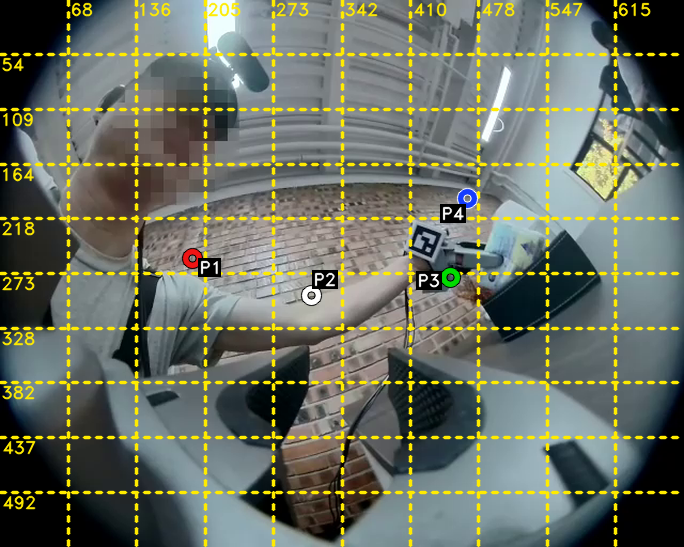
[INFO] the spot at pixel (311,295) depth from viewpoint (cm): 66
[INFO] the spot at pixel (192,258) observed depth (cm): 69
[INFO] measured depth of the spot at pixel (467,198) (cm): 181
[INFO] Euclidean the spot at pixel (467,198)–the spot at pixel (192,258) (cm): 295
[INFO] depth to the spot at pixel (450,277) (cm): 30
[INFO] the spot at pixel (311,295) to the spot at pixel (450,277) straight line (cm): 51
